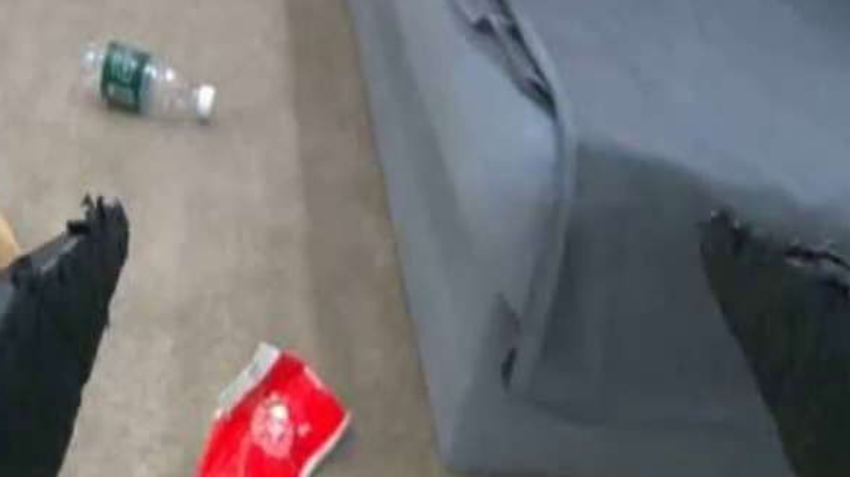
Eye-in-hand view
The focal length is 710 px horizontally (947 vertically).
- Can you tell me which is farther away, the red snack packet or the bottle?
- the bottle
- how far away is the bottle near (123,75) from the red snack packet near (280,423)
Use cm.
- approximately 48.6 cm
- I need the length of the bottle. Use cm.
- approximately 17.8 cm
